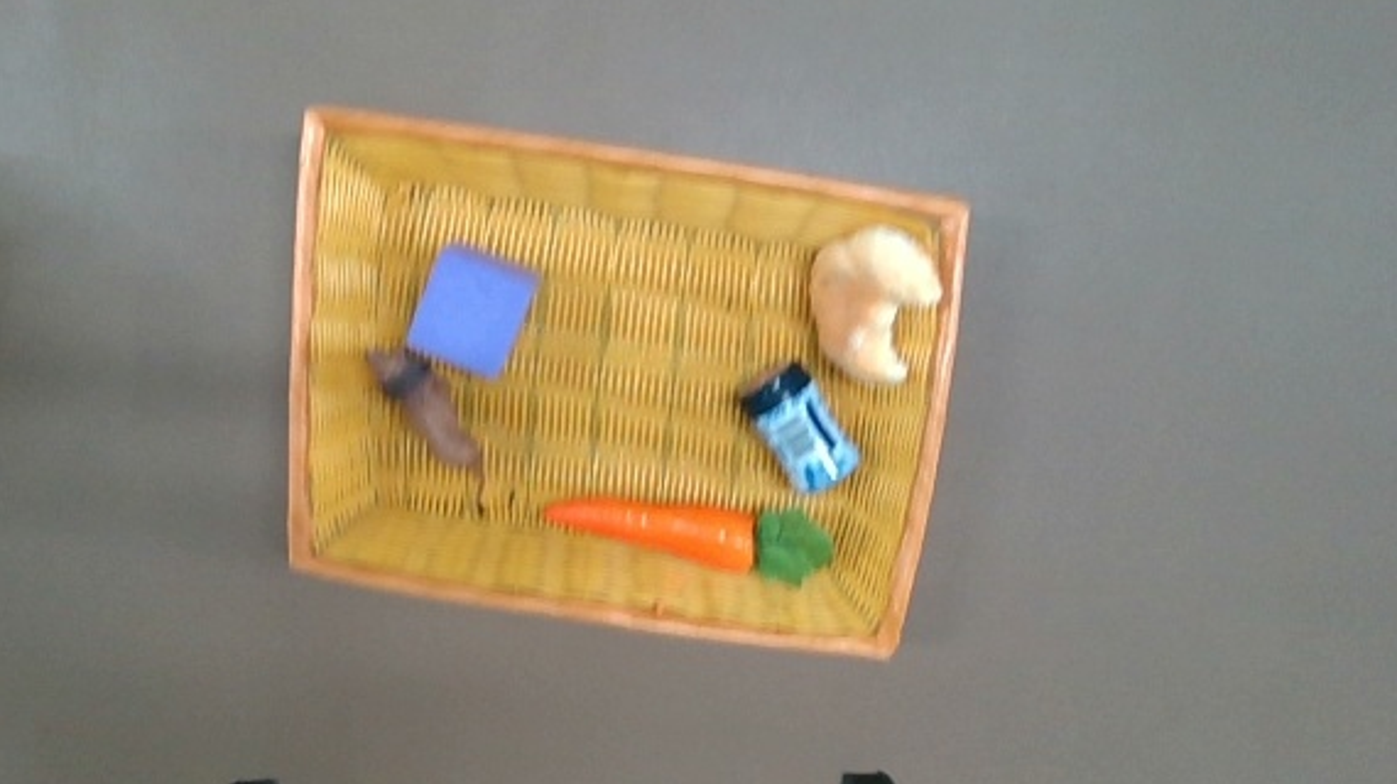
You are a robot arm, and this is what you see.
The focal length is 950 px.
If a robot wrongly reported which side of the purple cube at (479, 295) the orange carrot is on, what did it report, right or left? Left
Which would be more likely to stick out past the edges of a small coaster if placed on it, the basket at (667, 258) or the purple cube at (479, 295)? The basket
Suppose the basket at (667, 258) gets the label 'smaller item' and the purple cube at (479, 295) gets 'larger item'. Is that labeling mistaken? Yes
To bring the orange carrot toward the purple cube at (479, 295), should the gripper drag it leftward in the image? Yes
